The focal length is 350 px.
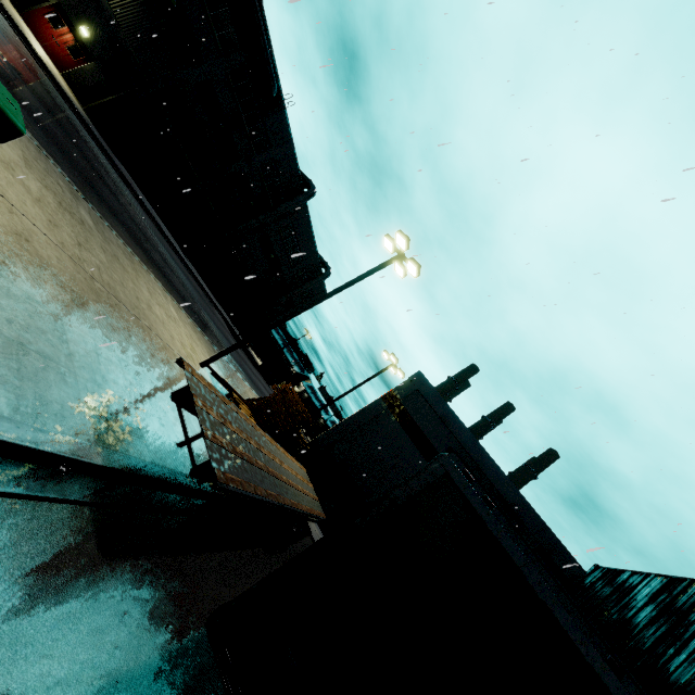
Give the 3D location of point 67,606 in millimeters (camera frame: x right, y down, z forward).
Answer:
(-2769, 2565, 3441)

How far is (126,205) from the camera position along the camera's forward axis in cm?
2045

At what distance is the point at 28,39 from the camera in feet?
61.4

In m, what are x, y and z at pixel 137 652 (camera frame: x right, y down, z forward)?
(-2.37, 3.43, 3.91)

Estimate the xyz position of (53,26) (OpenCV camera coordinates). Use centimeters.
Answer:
(-1816, -1984, 2148)

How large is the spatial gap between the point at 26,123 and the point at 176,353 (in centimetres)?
857

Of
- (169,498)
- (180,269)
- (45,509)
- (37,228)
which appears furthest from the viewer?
(180,269)

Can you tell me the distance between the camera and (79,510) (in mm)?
4262

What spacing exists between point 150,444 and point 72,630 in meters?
3.23

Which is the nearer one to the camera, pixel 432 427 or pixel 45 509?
pixel 45 509

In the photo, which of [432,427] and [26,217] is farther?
[432,427]

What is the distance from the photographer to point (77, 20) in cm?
2172

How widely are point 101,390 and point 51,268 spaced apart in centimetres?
272

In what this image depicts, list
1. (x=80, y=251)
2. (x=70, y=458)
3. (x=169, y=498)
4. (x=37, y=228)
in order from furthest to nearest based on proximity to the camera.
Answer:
(x=80, y=251), (x=37, y=228), (x=169, y=498), (x=70, y=458)

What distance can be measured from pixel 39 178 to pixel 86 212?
2.26 metres

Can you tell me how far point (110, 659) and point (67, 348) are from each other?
4.23 meters

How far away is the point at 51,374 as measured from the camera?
4.75 meters

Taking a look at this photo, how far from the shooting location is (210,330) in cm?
2455

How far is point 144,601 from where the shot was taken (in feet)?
14.6

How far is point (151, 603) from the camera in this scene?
179 inches

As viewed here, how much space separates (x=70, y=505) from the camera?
4.17m

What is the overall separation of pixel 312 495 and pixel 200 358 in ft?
23.6

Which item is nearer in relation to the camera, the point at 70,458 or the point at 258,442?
the point at 70,458
